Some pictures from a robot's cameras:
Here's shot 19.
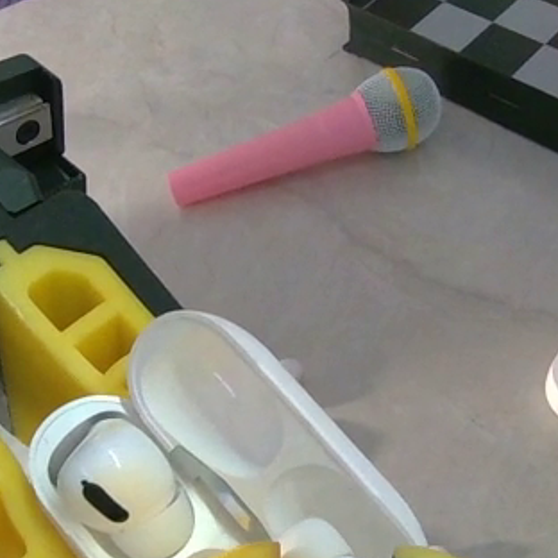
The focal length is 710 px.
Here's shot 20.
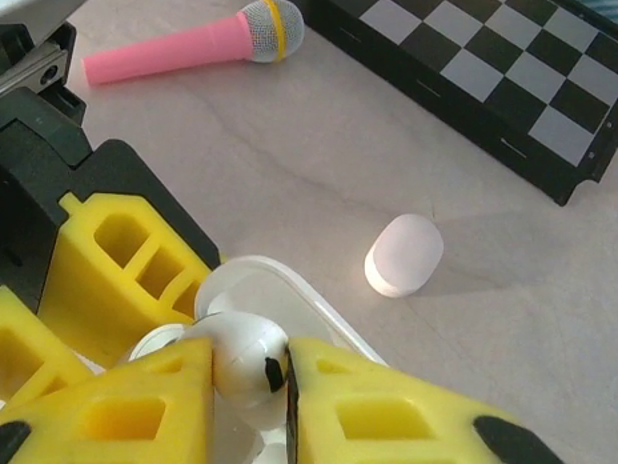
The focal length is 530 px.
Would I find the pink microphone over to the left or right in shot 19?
right

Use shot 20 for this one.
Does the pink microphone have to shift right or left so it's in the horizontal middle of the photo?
right

